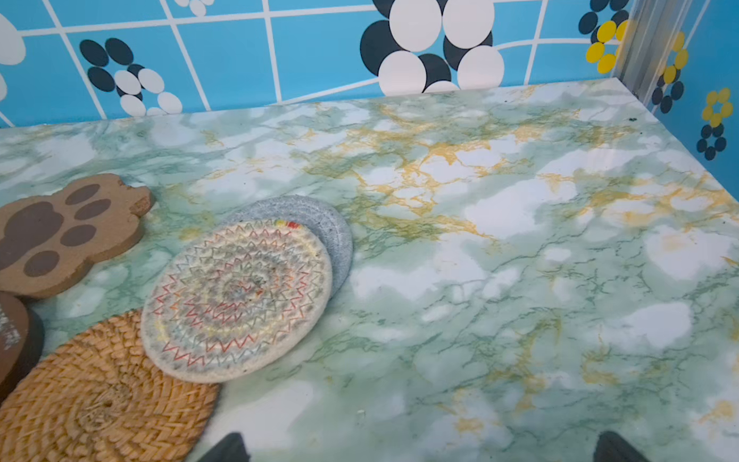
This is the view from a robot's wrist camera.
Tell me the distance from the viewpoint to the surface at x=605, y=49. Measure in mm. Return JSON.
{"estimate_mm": 383}
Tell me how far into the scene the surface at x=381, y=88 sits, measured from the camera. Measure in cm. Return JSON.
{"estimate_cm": 43.1}
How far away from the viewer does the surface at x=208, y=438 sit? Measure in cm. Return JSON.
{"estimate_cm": 18.0}
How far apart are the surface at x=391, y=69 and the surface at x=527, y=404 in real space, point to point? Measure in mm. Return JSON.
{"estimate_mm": 363}
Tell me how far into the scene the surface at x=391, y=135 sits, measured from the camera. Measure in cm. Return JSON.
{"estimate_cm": 33.6}
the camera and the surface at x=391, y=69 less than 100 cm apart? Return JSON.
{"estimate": true}
